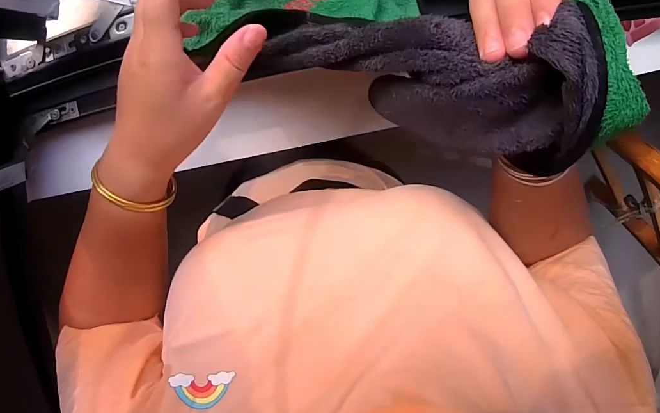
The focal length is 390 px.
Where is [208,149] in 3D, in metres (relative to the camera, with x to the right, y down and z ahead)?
(-0.147, -0.068, 0.457)

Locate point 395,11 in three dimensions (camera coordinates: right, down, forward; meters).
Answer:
(0.070, -0.190, 0.353)

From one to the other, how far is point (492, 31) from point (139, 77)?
199 mm

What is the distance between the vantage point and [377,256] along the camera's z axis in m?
0.258

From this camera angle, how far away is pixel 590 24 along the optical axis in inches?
5.23

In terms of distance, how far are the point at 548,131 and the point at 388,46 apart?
0.105 metres

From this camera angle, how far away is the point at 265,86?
1.700ft

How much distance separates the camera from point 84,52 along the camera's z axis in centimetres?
35.5

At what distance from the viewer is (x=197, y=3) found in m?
0.243

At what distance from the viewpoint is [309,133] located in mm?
473

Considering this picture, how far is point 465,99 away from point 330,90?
354 mm

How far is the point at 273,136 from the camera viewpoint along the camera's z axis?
46.8 centimetres

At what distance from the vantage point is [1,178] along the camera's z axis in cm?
34.3

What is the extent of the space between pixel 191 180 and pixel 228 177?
0.219 feet

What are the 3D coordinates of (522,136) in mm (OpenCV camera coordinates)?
(97, -31, 178)

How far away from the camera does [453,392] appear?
0.621 ft
